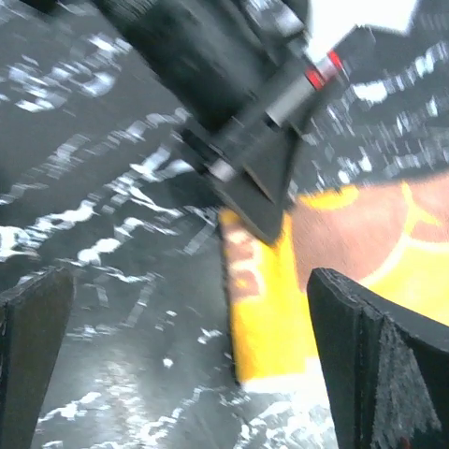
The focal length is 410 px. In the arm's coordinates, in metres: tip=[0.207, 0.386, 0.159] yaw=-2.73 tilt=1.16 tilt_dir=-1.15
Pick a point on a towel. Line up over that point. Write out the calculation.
Towel: pixel (416, 236)
Where the gripper would land: (196, 309)
Error right in the picture: about 0.158 m
Error up in the picture: about 0.049 m
Picture right, in the arm's axes = (cos(yaw), sin(yaw)) = (cos(-2.73), sin(-2.73)) = (-0.916, -0.400)
Picture up, in the arm's axes = (-sin(yaw), cos(yaw)) = (0.400, -0.916)
Move = error right * picture right + error up * picture up = 0.158 * (-0.916, -0.400) + 0.049 * (0.400, -0.916) = (-0.125, -0.108) m
Goal = tip + move = (0.207, 0.386) + (-0.125, -0.108) = (0.082, 0.278) m
Length of the move = sqrt((-0.125)^2 + (-0.108)^2) = 0.165 m
Already lined up (within 0.02 m)? 0.165 >= 0.02, so no
